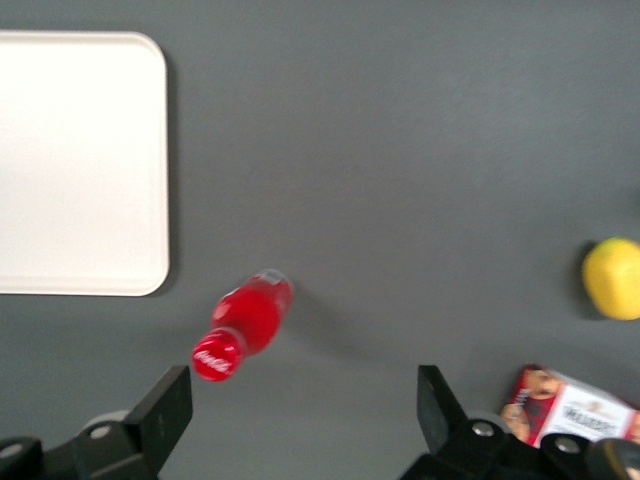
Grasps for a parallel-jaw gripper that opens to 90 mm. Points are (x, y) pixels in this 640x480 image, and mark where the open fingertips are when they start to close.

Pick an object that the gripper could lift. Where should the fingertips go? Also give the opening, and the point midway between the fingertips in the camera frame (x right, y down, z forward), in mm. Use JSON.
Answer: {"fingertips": [[195, 320], [259, 361]], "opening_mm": 52, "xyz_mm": [-66, 69, 263]}

